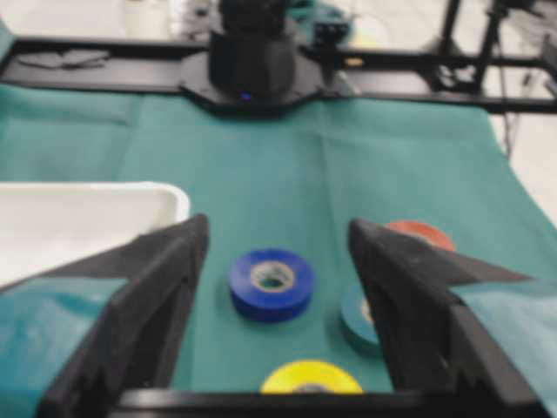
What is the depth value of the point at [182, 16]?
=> 2.471m
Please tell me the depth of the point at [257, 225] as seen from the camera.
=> 0.562m
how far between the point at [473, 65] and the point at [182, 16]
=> 1.844m
